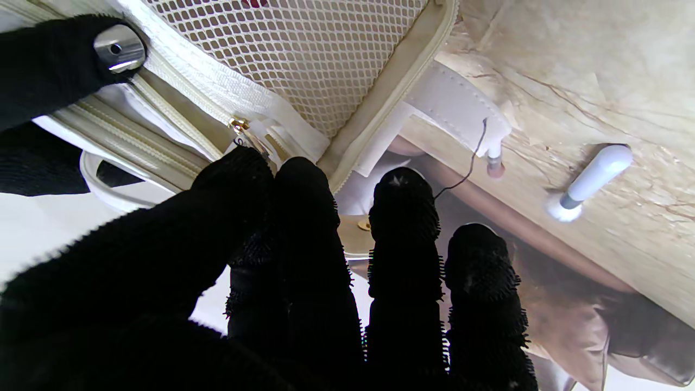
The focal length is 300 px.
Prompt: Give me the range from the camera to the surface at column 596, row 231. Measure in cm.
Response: 31.5

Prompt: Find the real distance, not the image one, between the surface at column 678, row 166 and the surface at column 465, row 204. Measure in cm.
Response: 33.9

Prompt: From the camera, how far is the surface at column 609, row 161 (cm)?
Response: 15.7

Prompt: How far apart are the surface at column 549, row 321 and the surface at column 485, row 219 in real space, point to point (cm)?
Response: 19.0

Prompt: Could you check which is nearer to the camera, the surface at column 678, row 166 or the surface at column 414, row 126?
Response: surface at column 678, row 166

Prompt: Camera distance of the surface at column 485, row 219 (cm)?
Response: 47.7

